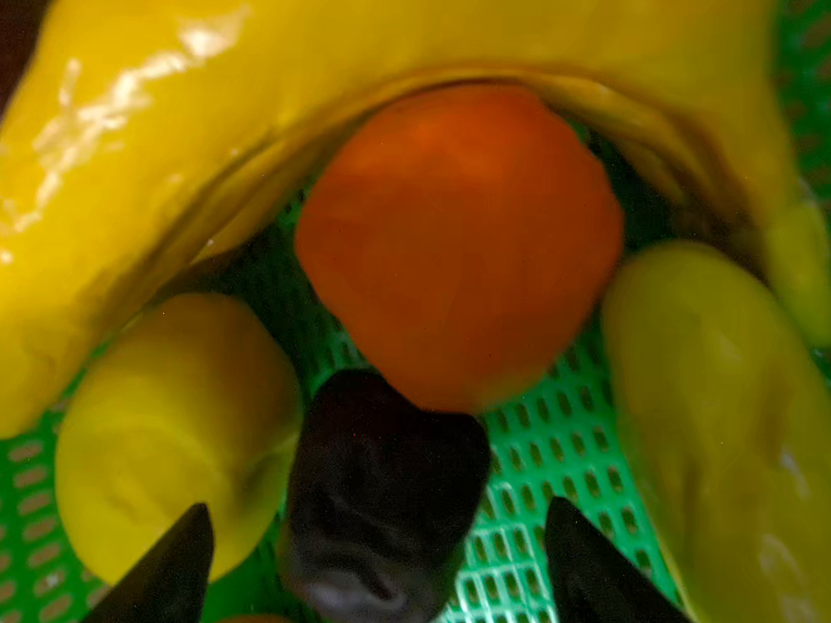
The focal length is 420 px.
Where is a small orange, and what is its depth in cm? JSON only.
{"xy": [459, 230], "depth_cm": 7.5}
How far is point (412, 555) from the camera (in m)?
0.094
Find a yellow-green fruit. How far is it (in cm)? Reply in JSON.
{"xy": [792, 577], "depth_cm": 7.9}
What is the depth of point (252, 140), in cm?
6.4
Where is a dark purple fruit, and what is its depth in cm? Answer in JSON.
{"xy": [389, 471], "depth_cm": 9.8}
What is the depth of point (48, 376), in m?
0.090
